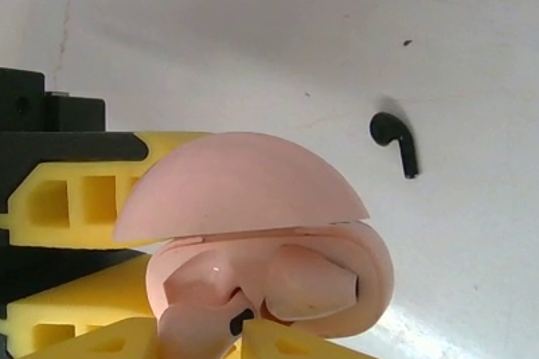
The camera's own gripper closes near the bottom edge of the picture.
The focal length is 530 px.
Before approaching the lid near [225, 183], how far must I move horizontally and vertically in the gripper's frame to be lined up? 4 mm right, 29 mm up.
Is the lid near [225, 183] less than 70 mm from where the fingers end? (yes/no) Yes.
